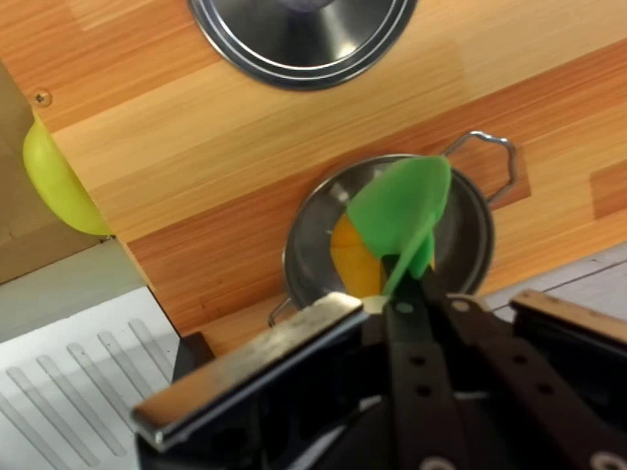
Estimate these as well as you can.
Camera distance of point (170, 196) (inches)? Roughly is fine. ~9in
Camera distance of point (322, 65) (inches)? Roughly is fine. ~8in
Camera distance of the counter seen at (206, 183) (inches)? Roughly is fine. ~9in
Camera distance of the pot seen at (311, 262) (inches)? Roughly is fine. ~9in
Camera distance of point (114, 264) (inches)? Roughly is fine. ~12in
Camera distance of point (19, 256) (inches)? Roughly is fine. ~14in
